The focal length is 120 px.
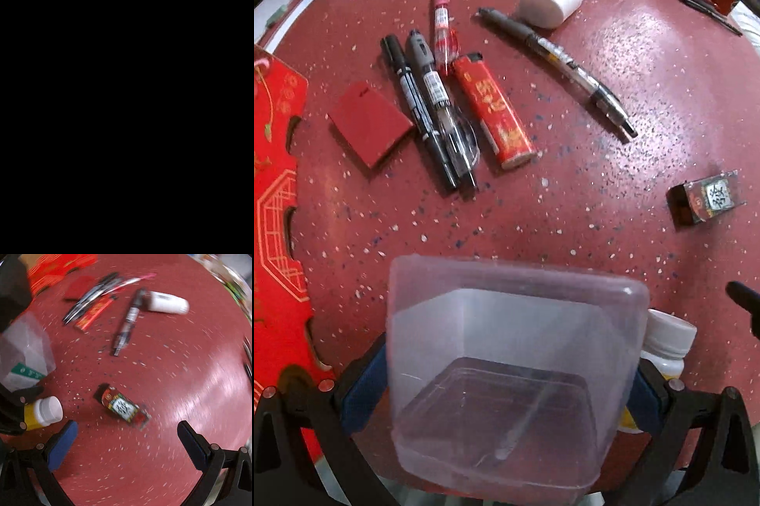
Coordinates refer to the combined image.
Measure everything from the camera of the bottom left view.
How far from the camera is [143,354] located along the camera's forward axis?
0.554 feet

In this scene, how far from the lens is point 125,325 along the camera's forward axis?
16.9 centimetres

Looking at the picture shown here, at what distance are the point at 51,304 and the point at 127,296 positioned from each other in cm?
14.5

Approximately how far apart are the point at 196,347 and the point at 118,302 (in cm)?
15.6

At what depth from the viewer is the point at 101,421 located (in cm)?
15.5

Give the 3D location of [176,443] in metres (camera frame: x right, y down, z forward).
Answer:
(0.082, 0.102, 0.161)

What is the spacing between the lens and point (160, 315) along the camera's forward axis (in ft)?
0.586

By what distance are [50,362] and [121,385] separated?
0.107 metres

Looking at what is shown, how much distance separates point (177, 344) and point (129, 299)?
11.3cm

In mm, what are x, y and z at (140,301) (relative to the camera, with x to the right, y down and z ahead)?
(25, -137, 173)

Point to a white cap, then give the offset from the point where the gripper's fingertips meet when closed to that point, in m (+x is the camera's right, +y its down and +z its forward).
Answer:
(45, 413), offset (-0.102, -0.005, -0.007)

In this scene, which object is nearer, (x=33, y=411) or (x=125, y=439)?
(x=33, y=411)

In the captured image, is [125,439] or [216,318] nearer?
[125,439]

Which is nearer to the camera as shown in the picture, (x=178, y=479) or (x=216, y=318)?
(x=178, y=479)

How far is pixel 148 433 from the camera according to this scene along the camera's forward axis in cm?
15.9

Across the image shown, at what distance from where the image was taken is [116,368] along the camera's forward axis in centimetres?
16.4

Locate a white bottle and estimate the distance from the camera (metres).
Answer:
[167,302], 0.157 metres

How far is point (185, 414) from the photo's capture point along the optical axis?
0.167 m

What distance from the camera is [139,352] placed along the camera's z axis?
0.169m
